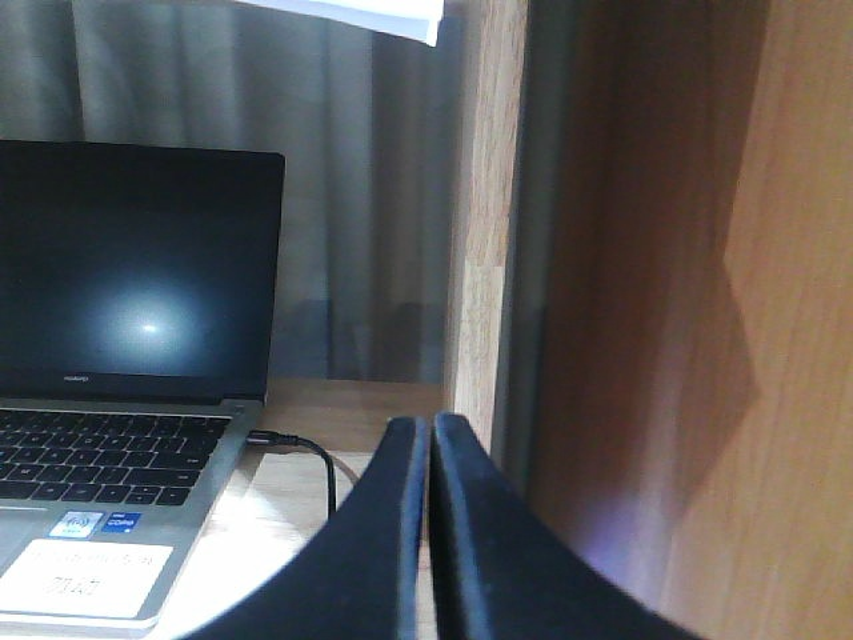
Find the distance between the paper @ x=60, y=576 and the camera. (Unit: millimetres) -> 351 millimeters
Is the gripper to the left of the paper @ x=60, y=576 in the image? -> no
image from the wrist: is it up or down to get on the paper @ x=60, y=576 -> down
